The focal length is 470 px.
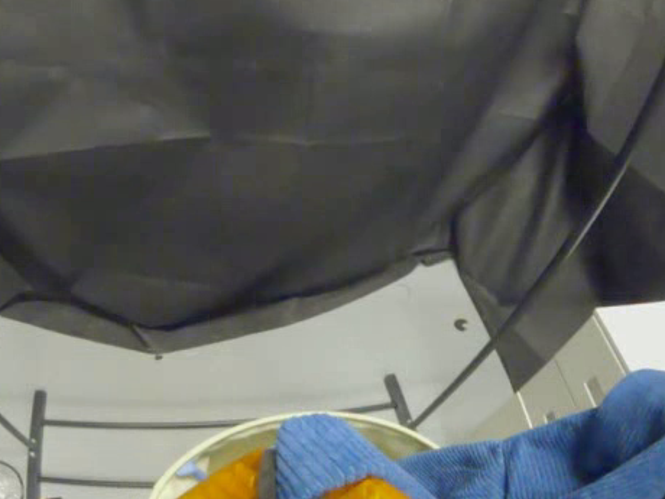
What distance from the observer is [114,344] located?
101.6 centimetres

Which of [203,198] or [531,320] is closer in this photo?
[203,198]

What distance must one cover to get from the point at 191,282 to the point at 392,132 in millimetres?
625

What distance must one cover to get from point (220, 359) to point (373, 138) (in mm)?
705

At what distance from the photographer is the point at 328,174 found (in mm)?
1027

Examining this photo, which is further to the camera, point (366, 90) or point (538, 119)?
point (538, 119)

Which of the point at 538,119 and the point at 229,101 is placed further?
the point at 538,119

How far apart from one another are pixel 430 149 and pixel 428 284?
0.539 metres

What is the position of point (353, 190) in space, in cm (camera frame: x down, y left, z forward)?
(-16.0, -5.2, 109.6)

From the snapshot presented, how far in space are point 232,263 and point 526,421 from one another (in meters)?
0.770

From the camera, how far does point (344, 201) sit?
111.3 cm

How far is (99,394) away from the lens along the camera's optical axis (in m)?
0.925

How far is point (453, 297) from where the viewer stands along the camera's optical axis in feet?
4.681

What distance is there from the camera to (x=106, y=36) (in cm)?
66.6

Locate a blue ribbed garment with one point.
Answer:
(568,478)

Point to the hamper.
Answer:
[234, 441]

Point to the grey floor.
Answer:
(221,376)

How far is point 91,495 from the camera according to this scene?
734mm

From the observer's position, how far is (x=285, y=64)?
79.9 centimetres

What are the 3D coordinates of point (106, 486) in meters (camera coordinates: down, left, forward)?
(0.576, 0.447, 0.759)
